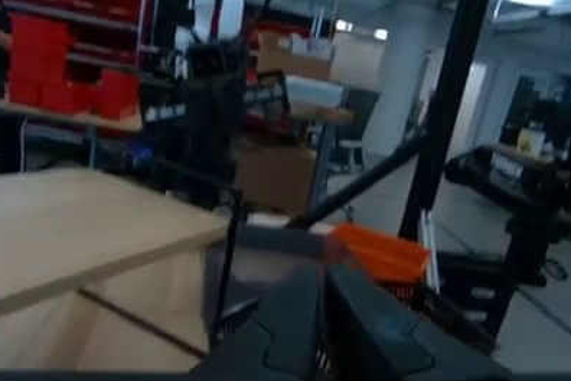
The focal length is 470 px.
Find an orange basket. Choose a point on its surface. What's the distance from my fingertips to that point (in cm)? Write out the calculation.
Where the fingertips would meet: pixel (327, 286), depth ≈ 11.0 cm
Orange basket: pixel (391, 257), depth ≈ 70.1 cm
Forward = object depth - fingertip depth = 70.1 - 11.0 = 59.1 cm
Right of the fingertips ≈ 15.1 cm
Down from the fingertips ≈ 6.0 cm
Total distance = √(forward² + right² + down²) = √(59.1² + 15.1² + 6.0²) = 61.3 cm
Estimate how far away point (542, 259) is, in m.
0.848
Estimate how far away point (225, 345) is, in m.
0.066
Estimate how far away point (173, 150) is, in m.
0.598
